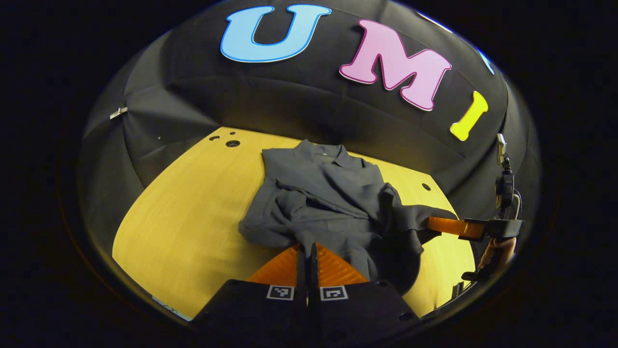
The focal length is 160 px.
(1) Quick one: depth of the yellow wooden table at (183, 218)?
A. 125 mm B. 390 mm C. 221 mm D. 689 mm
Solution: C. 221 mm
(2) Length of the straight line joining the yellow wooden table at (183, 218) and the dark grey shirt at (333, 202)?
A. 115 mm B. 520 mm C. 191 mm D. 315 mm
Solution: D. 315 mm
(3) Say how far the point at (426, 186) is from the point at (185, 180).
A. 552 mm B. 2077 mm C. 1335 mm D. 859 mm
Solution: D. 859 mm
(4) What is the true 3D distance from the point at (373, 124) to the point at (358, 219)?
A. 569 mm B. 851 mm C. 381 mm D. 255 mm
Solution: C. 381 mm
(5) How far away from the viewer does the dark grey shirt at (333, 202) sit?
A. 160 mm B. 312 mm C. 606 mm
Solution: B. 312 mm
(6) Tell me the distance from the viewpoint to the point at (185, 180).
A. 136 mm B. 298 mm
Solution: B. 298 mm
(7) Now determine: the point at (426, 186) or the point at (358, 219), which is farther from the camera?
A. the point at (426, 186) B. the point at (358, 219)
Solution: A. the point at (426, 186)
